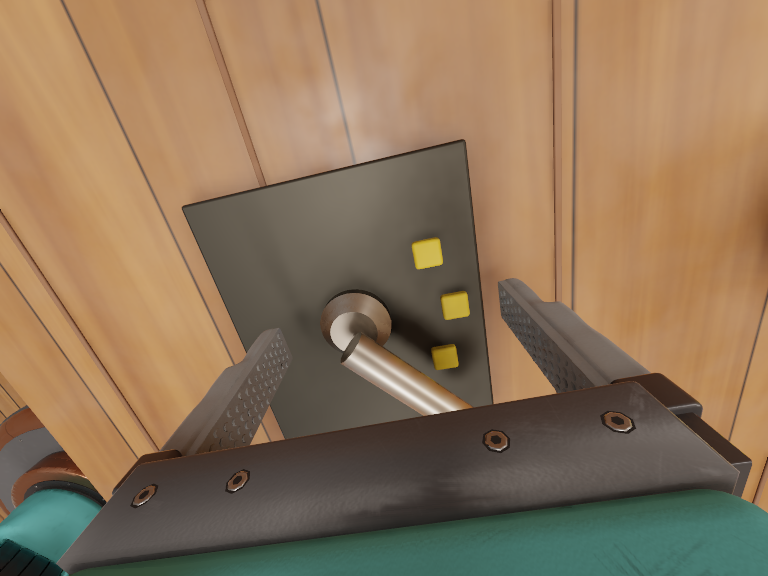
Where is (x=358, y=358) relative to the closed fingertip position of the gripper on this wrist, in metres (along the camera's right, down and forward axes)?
(-0.016, 0.019, 0.000)

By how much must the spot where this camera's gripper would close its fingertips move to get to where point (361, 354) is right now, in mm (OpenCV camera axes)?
(-14, 17, 1)

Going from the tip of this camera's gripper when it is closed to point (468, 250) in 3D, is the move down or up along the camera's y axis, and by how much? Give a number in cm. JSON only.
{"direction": "up", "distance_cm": 3.9}

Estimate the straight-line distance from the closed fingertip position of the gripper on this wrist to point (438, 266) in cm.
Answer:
4.8

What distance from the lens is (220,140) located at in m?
0.164

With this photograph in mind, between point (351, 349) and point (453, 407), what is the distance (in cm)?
6.7

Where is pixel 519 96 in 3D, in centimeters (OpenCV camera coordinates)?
(7.0, -9.9, 15.3)

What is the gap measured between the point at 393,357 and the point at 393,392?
0.061ft

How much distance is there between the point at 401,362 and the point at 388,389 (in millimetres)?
16

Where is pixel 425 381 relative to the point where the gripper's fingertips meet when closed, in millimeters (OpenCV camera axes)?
(21, 35, 13)

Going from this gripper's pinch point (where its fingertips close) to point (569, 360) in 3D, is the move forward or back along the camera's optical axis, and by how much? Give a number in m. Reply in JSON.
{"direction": "back", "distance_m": 0.066}

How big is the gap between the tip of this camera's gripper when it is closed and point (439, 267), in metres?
0.048

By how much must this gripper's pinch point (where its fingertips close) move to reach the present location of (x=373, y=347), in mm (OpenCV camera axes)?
(-8, 14, 6)

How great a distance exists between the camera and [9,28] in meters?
0.147

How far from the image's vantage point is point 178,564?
47 mm

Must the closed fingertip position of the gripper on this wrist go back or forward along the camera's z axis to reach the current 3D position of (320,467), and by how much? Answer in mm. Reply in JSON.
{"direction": "back", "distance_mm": 95}

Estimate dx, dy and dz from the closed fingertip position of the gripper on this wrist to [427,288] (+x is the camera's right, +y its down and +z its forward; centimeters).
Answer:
(2.4, -1.7, 2.8)

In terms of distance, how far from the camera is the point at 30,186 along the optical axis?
0.573 ft

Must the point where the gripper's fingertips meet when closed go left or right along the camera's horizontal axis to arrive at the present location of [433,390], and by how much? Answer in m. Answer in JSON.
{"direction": "right", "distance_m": 0.025}

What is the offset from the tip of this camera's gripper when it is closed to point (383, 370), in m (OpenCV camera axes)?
(-0.003, 0.026, 0.004)
